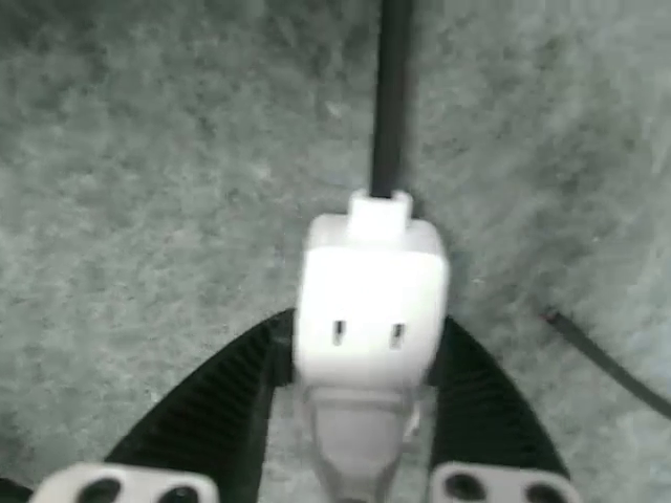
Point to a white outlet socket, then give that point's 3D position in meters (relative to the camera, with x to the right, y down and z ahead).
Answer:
(368, 303), at (0.005, 0.011, 0.098)

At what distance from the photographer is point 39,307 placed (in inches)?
4.64

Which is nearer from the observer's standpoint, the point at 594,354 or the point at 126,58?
the point at 126,58

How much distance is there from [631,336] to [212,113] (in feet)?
0.374

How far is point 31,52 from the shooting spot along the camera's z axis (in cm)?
9.1

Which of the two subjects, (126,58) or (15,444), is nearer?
(126,58)

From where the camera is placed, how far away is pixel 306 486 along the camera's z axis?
146 mm

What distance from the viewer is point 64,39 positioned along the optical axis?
0.090 m

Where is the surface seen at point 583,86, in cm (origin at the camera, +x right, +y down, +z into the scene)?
(4.7, -3.3, 9.3)

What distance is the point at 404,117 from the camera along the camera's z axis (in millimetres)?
96

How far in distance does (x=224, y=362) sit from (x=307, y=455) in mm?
56

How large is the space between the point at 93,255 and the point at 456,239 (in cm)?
8.5

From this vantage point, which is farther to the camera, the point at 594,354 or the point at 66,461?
the point at 66,461

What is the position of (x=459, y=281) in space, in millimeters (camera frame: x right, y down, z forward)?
(27, 7, 114)

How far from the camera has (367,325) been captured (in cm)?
10.0

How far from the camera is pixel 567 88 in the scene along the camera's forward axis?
0.307ft

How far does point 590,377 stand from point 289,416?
82mm

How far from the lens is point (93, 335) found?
0.399ft
